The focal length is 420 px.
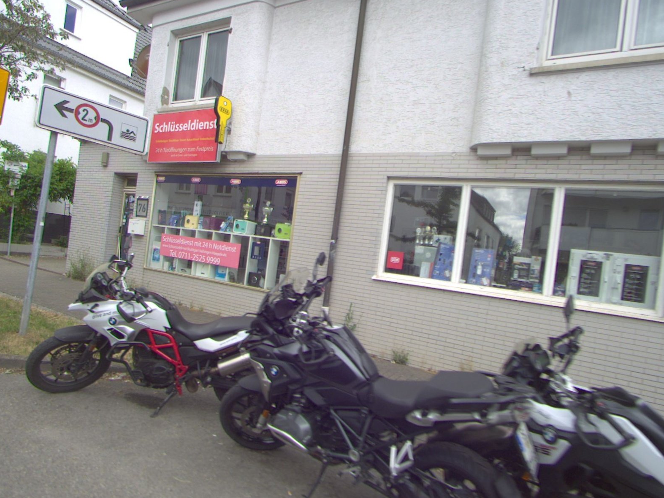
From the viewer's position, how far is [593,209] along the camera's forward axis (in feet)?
26.6

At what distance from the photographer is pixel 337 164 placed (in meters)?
6.85

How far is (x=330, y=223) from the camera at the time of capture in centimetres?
689

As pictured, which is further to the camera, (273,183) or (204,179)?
(204,179)

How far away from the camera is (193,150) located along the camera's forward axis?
8.18 meters

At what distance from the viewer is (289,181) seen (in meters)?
7.33

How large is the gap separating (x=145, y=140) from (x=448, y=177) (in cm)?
422

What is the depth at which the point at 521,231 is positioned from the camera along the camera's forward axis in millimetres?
8485

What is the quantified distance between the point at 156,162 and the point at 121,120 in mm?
3361

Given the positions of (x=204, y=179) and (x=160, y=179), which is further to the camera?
(x=160, y=179)

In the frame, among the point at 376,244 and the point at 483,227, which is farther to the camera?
the point at 483,227

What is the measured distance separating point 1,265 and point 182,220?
658cm

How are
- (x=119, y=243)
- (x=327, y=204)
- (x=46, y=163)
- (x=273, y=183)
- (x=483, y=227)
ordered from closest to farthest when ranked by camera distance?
(x=327, y=204)
(x=273, y=183)
(x=483, y=227)
(x=119, y=243)
(x=46, y=163)

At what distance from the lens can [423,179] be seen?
6162mm

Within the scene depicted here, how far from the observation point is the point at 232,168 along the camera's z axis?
803cm

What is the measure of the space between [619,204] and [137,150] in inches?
314

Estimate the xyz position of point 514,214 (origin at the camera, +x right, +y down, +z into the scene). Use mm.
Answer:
(3857, -701, 8830)

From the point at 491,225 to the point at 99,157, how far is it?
9.34m

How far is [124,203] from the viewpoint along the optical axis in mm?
10177

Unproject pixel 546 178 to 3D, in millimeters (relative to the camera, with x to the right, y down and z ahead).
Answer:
(2704, -859, 5296)

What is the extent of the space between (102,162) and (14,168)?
589cm

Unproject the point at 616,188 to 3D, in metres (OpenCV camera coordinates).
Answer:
(3.42, -0.70, 5.03)

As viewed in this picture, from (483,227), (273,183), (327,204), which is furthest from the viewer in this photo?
(483,227)
